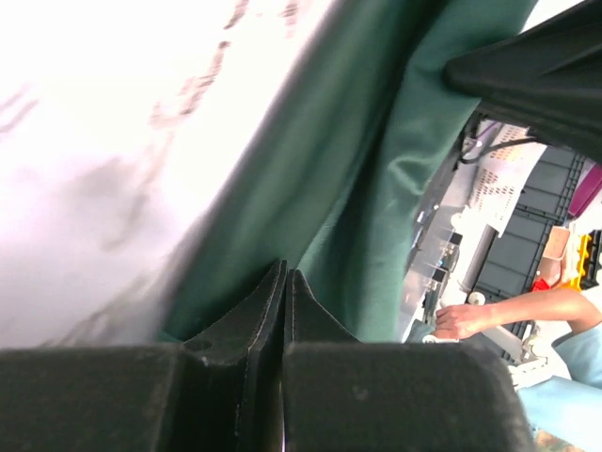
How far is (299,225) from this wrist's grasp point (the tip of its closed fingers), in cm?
2.3

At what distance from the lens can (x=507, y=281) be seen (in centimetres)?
233.2

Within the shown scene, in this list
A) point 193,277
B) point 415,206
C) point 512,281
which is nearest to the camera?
point 193,277

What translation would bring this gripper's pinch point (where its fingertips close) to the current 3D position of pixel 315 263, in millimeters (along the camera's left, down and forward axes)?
(-12, -2, 35)

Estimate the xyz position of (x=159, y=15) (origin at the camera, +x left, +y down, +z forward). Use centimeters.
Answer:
(3.0, -4.4, 7.5)

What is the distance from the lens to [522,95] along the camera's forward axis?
0.143 m

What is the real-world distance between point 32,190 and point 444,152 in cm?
15.6

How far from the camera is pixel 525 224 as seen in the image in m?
2.435

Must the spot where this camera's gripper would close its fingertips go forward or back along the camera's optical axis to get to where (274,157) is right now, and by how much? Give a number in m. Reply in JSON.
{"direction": "back", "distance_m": 0.021}

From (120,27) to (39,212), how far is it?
0.125ft

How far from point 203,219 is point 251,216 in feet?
0.072

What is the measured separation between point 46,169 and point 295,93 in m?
0.083

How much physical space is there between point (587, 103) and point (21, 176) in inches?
6.59

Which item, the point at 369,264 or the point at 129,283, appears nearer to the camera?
the point at 129,283

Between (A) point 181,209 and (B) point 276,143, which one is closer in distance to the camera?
(A) point 181,209

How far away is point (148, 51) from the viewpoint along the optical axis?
2.97 inches

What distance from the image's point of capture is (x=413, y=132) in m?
0.169

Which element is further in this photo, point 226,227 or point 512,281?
point 512,281

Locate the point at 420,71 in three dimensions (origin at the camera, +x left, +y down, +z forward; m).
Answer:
(-0.054, -0.073, 0.168)

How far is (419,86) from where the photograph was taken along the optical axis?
168 millimetres

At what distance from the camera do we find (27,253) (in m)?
0.070

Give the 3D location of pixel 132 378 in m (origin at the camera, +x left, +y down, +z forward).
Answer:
(0.015, 0.013, 0.032)

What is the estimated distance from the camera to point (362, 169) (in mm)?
185

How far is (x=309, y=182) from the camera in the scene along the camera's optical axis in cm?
15.4

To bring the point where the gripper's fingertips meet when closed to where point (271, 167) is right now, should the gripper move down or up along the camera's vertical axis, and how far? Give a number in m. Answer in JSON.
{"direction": "up", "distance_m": 0.041}

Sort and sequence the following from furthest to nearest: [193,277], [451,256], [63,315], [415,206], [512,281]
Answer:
[512,281], [451,256], [415,206], [193,277], [63,315]

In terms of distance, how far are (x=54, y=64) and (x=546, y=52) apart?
0.169 m
